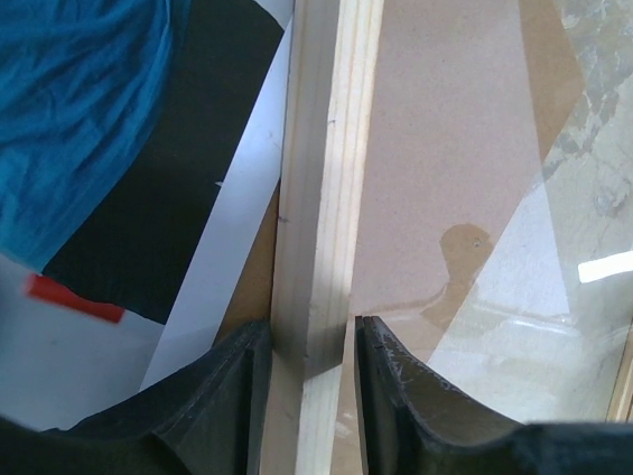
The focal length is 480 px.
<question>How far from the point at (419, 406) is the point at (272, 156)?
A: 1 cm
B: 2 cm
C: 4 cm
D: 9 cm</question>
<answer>D: 9 cm</answer>
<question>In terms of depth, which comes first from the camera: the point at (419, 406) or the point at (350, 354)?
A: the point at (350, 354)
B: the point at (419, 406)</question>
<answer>B: the point at (419, 406)</answer>
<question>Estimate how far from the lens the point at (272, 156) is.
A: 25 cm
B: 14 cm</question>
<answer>B: 14 cm</answer>
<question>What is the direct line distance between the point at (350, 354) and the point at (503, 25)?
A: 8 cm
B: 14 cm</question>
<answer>B: 14 cm</answer>
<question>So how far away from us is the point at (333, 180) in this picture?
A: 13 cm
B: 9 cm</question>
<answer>A: 13 cm</answer>
